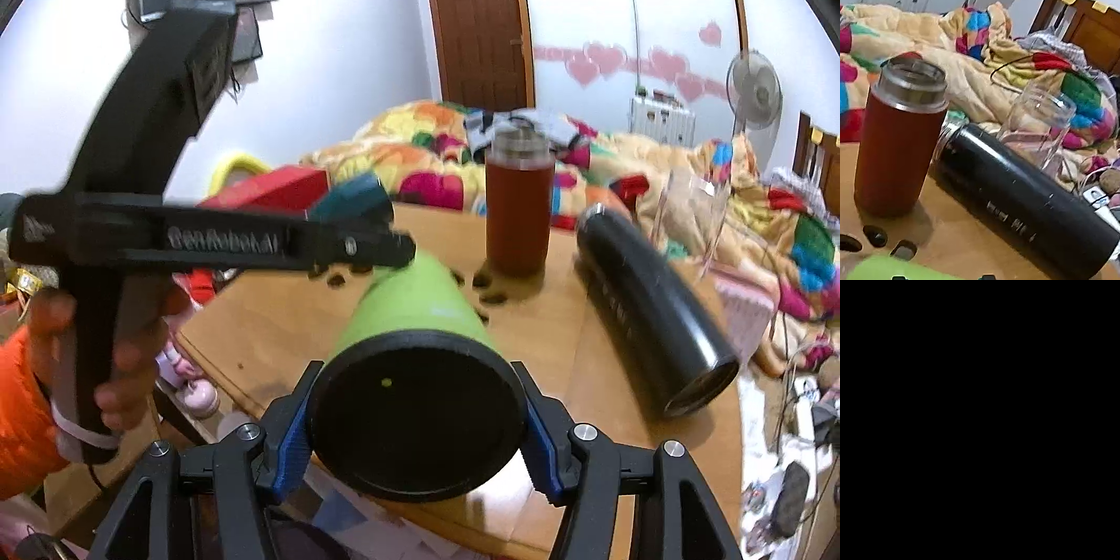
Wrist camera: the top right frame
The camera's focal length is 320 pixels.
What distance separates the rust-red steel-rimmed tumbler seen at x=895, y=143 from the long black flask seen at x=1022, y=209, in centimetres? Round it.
13 cm.

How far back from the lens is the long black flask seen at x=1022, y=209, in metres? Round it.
0.29 m.

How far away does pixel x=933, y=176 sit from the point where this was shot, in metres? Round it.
0.34 m.

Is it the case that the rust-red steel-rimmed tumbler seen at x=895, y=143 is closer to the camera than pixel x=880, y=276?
No.

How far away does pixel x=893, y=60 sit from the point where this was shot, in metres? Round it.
0.22 m.

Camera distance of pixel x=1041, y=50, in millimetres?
919 mm.

